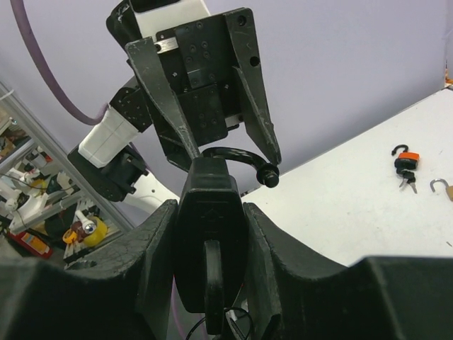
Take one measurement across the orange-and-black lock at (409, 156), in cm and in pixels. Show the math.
True size ≈ 5.4 cm
Endpoints: (395, 160), (418, 154)
Size in pixels = √((418 − 395)² + (160 − 154)²) = 24 px
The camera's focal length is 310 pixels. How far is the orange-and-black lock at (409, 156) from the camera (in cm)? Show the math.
Distance from the camera = focal length × true size ÷ size in pixels = 310 × 5.4 ÷ 24 = 69.8 cm
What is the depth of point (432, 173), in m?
0.684
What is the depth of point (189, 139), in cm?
21.3
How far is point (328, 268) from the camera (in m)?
0.071
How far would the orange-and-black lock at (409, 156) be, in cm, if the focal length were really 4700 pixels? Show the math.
Distance from the camera = focal length × true size ÷ size in pixels = 4700 × 5.4 ÷ 24 = 1057.5 cm
